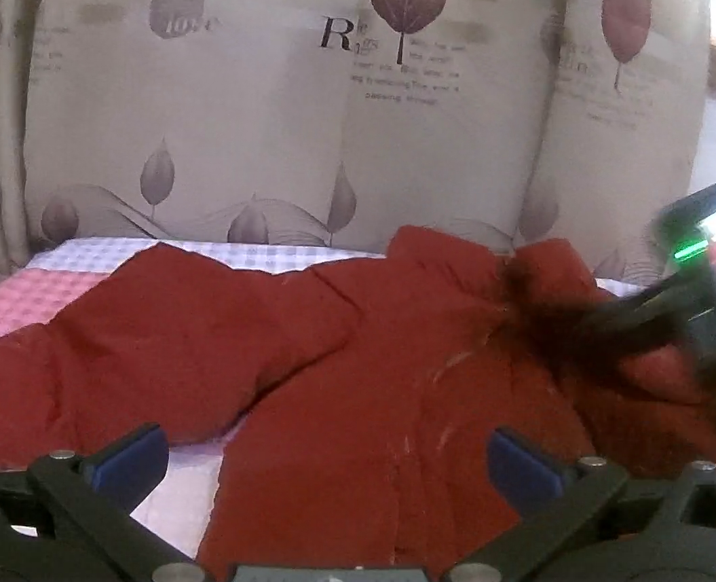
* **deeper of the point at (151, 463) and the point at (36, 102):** The point at (36, 102).
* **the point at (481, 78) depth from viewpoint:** 21.5 inches.
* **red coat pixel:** (335, 358)
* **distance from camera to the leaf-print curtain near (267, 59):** 22.6 inches.
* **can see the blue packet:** No.
